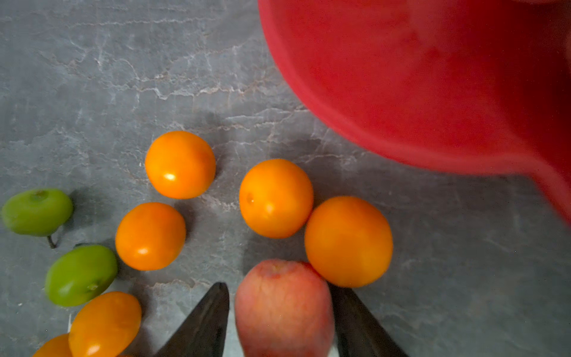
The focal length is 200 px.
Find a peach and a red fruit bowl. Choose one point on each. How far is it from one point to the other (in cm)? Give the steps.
Peach: pixel (282, 306), depth ≈ 7.1 cm
Red fruit bowl: pixel (461, 67), depth ≈ 8.0 cm
Difference across the image ≈ 11.0 cm
Depth difference = 8.0 - 7.1 = 0.9 cm
Distance = √(difference across the image² + depth difference²) = √(11.0² + 0.9²) = 11.0 cm
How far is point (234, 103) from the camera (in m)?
0.114
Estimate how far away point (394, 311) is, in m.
0.091
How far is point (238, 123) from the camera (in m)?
0.113
